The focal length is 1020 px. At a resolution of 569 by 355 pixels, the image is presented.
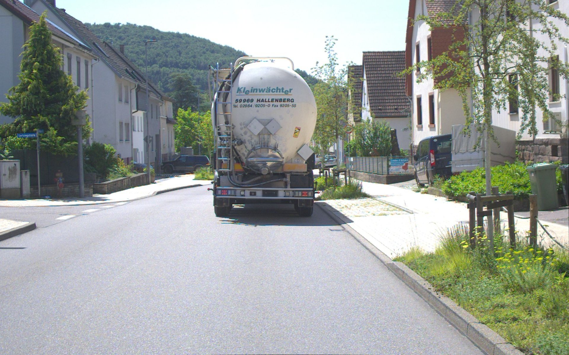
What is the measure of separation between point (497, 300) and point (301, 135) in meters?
13.8

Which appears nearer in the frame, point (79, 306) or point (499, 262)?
point (79, 306)

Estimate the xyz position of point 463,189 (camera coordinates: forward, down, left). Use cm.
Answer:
(2931, 45, -520)

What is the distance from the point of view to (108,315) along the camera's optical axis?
9.96 meters

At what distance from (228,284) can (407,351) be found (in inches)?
182

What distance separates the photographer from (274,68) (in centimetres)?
2351

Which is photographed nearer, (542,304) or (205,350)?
(205,350)

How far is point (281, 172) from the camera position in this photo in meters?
23.7

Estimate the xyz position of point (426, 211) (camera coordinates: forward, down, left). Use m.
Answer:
(25.68, 0.96, -3.63)

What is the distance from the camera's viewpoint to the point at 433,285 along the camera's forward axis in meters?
11.5

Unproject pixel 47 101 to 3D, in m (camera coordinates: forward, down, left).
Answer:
(37.61, -2.67, 8.72)

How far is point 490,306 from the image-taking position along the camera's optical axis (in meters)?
9.57

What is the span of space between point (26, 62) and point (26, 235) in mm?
23712

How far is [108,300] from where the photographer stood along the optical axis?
432 inches

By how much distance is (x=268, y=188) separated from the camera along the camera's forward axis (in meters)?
23.2

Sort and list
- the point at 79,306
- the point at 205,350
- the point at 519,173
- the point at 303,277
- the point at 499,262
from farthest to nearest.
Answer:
the point at 519,173 → the point at 303,277 → the point at 499,262 → the point at 79,306 → the point at 205,350

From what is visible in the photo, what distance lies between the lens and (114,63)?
67.9 m

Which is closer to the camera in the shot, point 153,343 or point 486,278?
point 153,343

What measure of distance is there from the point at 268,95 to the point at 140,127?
52.8 meters

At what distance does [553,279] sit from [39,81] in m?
30.6

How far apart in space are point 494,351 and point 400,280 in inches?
198

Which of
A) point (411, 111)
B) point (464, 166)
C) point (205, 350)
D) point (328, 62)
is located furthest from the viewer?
point (411, 111)

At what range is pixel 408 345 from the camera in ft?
27.5
